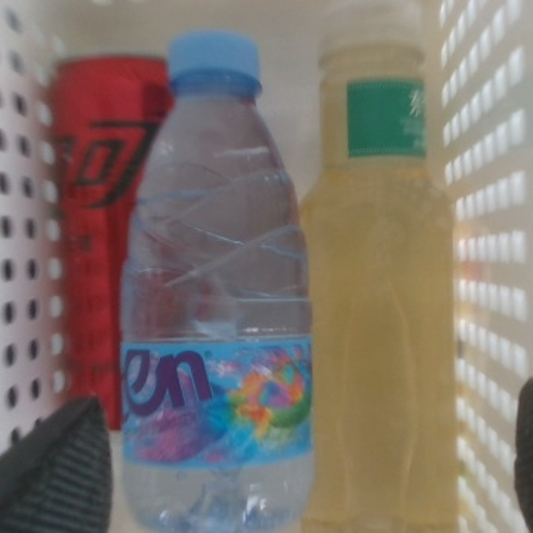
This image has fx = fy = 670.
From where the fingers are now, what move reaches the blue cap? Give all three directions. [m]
0.033 to the left, 0.059 up, 0.127 forward
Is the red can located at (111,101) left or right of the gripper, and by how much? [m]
0.071 to the left
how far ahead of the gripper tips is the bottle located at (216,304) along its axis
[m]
0.086
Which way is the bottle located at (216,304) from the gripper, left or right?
left
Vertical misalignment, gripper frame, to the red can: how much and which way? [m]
0.041 up
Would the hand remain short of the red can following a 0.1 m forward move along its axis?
Yes.
